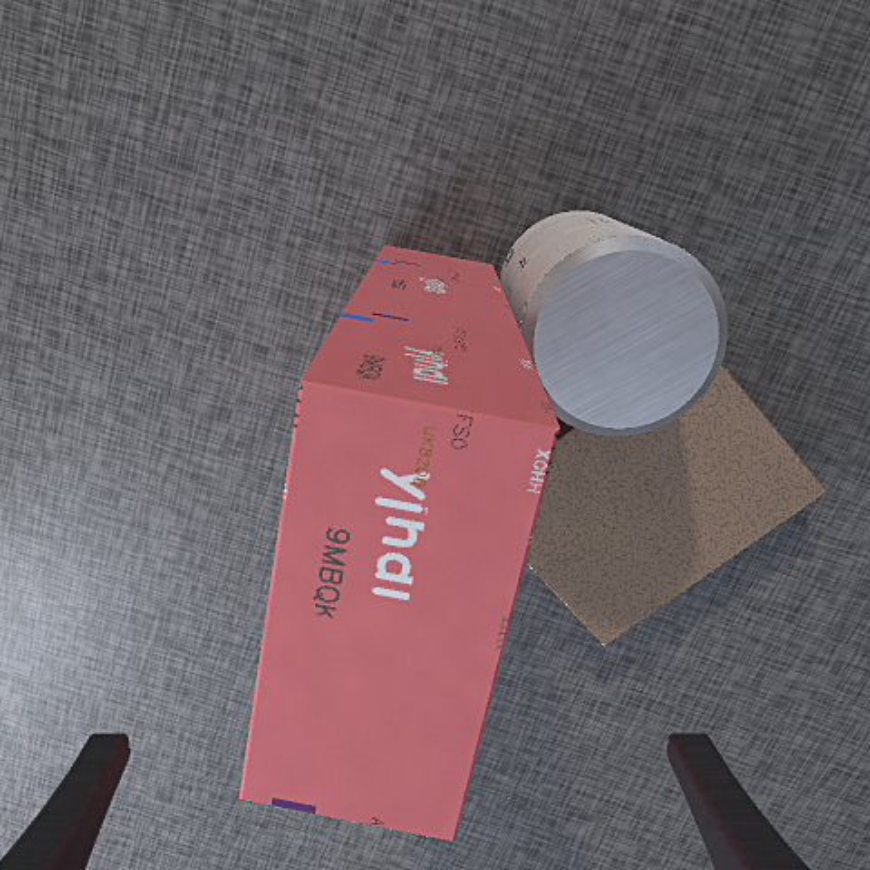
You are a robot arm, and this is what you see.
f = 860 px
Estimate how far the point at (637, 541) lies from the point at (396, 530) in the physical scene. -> Approximately 0.25 m
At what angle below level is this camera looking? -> Approximately 72°
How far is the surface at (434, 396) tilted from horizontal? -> Approximately 89°
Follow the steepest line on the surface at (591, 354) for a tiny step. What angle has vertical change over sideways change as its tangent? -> Approximately 0°
